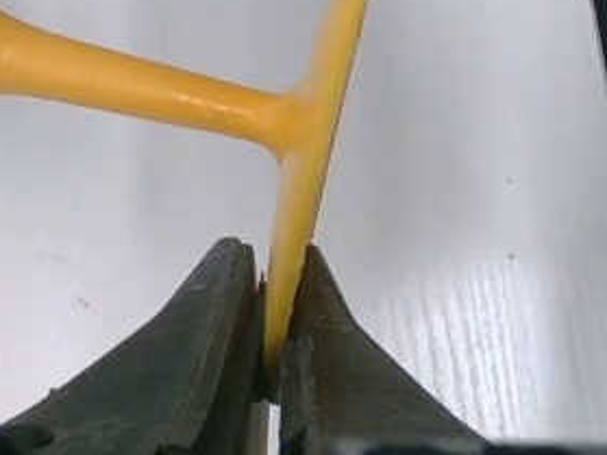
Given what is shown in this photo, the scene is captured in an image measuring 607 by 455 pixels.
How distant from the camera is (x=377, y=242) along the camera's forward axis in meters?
0.314

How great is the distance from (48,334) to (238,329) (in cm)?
26.3

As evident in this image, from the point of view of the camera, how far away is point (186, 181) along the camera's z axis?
341mm

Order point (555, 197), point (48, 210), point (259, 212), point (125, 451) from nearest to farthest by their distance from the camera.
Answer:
point (125, 451) < point (555, 197) < point (259, 212) < point (48, 210)

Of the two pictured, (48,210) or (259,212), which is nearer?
(259,212)

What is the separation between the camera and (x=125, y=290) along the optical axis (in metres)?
0.345

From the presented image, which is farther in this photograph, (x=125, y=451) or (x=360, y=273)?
(x=360, y=273)

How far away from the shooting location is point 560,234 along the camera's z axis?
0.294m

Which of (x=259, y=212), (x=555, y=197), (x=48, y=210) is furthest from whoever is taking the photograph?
(x=48, y=210)

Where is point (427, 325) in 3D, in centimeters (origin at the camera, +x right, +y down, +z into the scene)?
(4.0, 3.1, 30.6)

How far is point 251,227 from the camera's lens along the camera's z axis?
33.0cm

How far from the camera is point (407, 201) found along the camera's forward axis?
312 millimetres

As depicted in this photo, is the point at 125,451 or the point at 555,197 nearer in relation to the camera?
the point at 125,451

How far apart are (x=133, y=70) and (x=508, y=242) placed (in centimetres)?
19.2

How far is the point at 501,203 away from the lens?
0.301 m

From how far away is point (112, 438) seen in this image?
2.98 inches

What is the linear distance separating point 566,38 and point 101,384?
24.5cm

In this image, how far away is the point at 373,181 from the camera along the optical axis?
317 millimetres

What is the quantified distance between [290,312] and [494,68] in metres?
0.213

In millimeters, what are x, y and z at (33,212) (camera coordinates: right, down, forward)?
(-103, -6, 362)

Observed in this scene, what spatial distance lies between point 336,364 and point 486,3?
23.9 centimetres

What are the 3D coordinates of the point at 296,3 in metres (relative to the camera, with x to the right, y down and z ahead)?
(-0.002, -0.081, 0.334)

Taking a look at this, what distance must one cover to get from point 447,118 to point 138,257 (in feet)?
0.400
